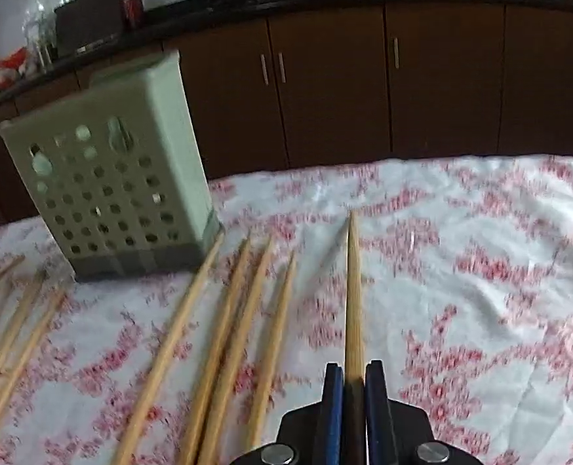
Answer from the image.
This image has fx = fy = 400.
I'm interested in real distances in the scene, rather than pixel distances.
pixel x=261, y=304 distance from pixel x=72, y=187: 154 mm
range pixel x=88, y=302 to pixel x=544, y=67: 1509 mm
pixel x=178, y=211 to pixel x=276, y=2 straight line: 1195 mm
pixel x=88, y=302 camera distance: 279 mm
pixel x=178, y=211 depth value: 261 mm
